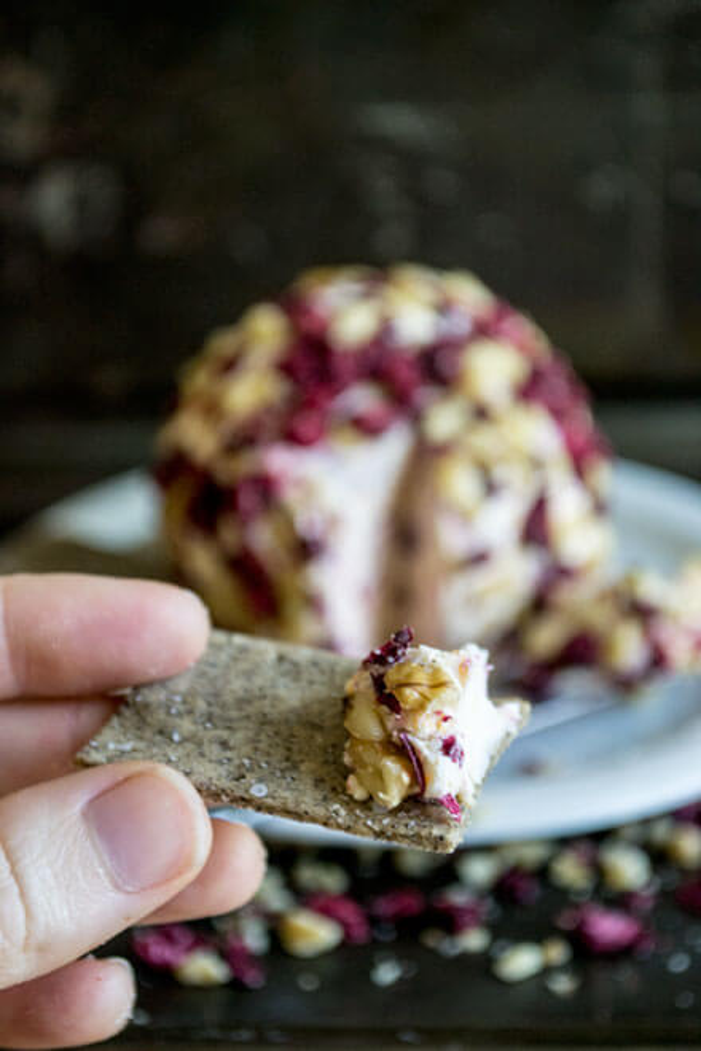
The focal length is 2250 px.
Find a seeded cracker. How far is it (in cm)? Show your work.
Position in the image: (263, 739)
Edges: (129, 691), (464, 822)
Span in the image = √((464 - 129)² + (822 - 691)²) = 360 px
Physical span ≈ 4.8 cm
Depth = focal length × physical span / span in the image = 2250 × 4.8 / 360 = 30.0 cm
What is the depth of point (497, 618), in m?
0.425
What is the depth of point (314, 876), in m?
0.388
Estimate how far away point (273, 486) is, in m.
0.415
